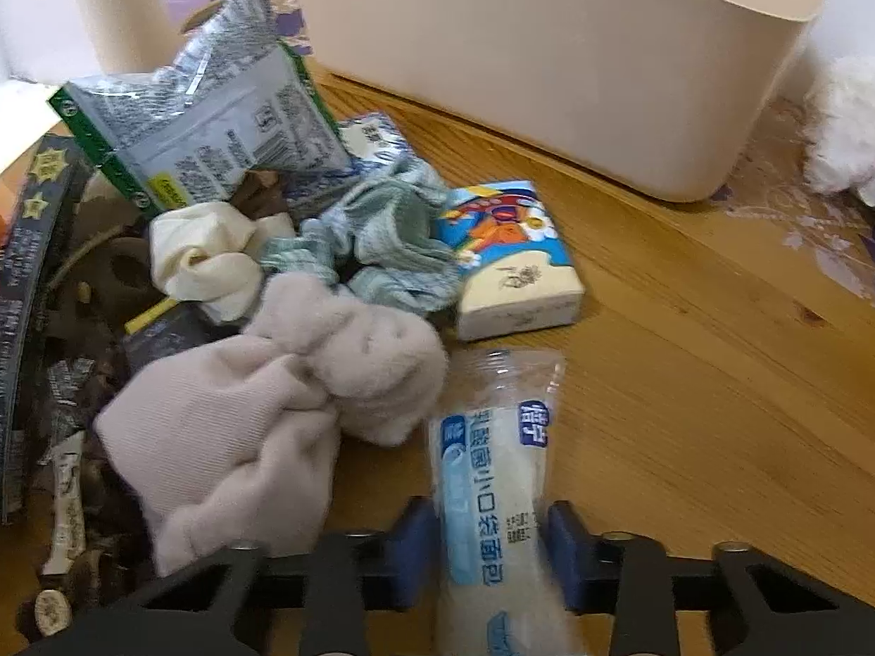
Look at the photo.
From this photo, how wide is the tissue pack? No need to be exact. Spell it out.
four centimetres

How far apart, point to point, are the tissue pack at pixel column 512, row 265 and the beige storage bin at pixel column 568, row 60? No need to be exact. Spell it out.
nine centimetres

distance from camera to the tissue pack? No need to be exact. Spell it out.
eighteen centimetres

